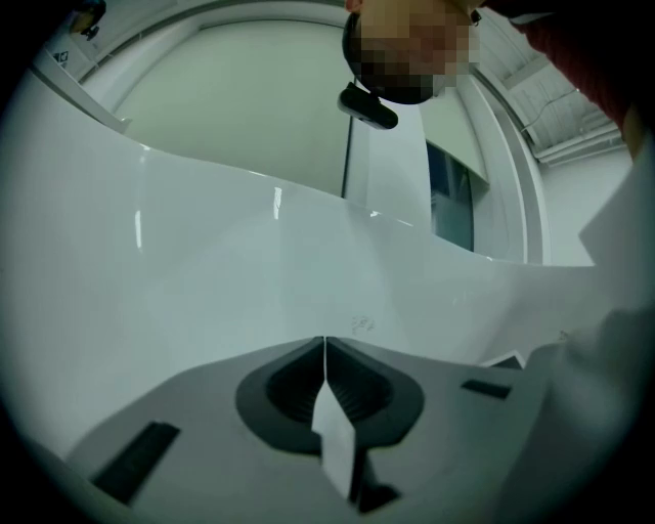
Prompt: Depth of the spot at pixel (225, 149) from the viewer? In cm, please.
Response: 38.2 centimeters

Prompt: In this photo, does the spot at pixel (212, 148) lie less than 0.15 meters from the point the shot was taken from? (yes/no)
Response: no

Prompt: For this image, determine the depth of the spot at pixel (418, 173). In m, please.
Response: 0.358 meters

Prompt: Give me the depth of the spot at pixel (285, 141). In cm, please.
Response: 42.7 centimeters

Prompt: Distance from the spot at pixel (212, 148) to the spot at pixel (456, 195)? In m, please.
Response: 1.492 meters

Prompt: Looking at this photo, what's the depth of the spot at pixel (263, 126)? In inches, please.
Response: 16.1 inches

